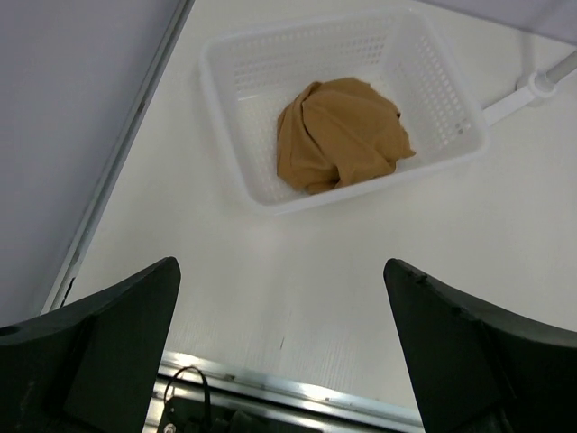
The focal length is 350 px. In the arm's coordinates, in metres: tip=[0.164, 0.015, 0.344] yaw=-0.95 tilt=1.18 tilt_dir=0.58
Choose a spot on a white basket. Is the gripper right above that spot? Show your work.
White basket: at (255, 69)
Spot straight below the gripper: (258, 311)
Gap right in the image ≈ -0.021 m
Gap up in the image ≈ 0.344 m
Image right, in the arm's axes = (cos(yaw), sin(yaw)) = (cos(-0.95), sin(-0.95)) = (0.582, -0.813)
Image up, in the arm's axes = (-sin(yaw), cos(yaw)) = (0.813, 0.582)
Move = gap right × image right + gap up × image up = -0.021 × (0.582, -0.813) + 0.344 × (0.813, 0.582) = (0.267, 0.217) m
New position = tip + move = (0.164, 0.015) + (0.267, 0.217) = (0.431, 0.232) m
Length of the move = √(0.267² + 0.217²) = 0.344 m
Lined up (within 0.02 m)? 0.344 ≥ 0.02, so no
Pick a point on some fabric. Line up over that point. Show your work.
Fabric: at (341, 134)
Spot straight below the gripper: (258, 311)
Gap right in the image ≈ 0.092 m
Gap up in the image ≈ 0.212 m
Image right, in the arm's axes = (cos(yaw), sin(yaw)) = (cos(-0.95), sin(-0.95)) = (0.582, -0.813)
Image up, in the arm's axes = (-sin(yaw), cos(yaw)) = (0.813, 0.582)
Move = gap right × image right + gap up × image up = 0.092 × (0.582, -0.813) + 0.212 × (0.813, 0.582) = (0.226, 0.049) m
New position = tip + move = (0.164, 0.015) + (0.226, 0.049) = (0.390, 0.064) m
Length of the move = √(0.226² + 0.049²) = 0.231 m
Already lined up (within 0.02 m)? 0.231 ≥ 0.02, so no
